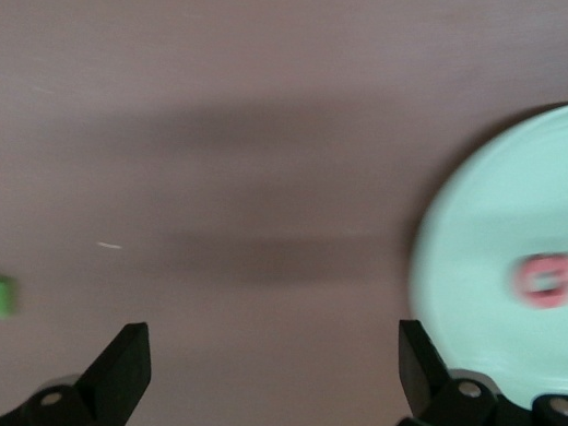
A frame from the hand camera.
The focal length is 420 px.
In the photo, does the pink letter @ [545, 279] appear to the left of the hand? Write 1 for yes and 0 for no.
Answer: 0
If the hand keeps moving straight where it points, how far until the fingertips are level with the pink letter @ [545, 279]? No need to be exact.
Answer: 80 mm
